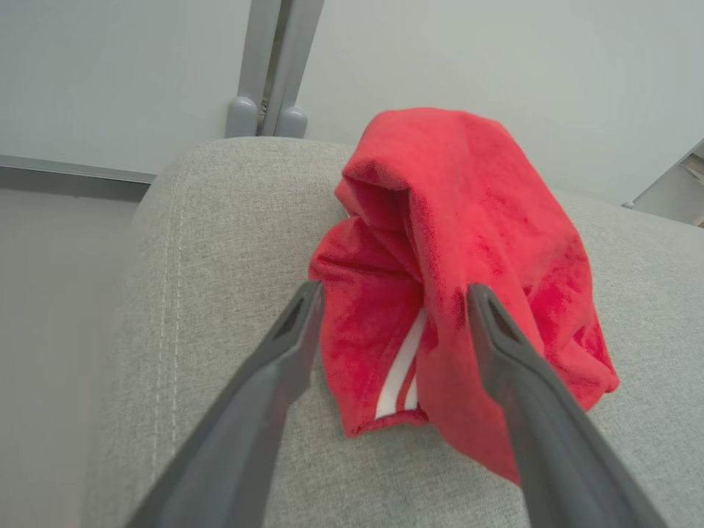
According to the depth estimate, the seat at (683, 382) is 25.2cm from the camera.
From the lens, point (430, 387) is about 13.2cm away.
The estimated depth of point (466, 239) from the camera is 12.9cm.
